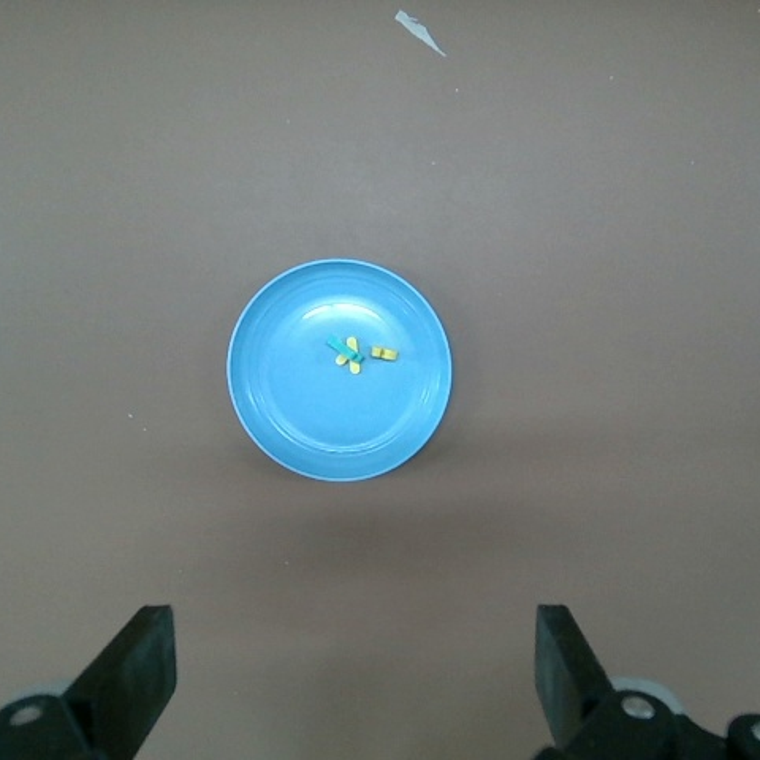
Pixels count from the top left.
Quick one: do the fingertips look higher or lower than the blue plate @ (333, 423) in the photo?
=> lower
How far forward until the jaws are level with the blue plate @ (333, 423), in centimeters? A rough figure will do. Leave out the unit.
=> 40
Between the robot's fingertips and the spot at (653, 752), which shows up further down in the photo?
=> the spot at (653, 752)
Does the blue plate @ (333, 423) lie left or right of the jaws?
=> left
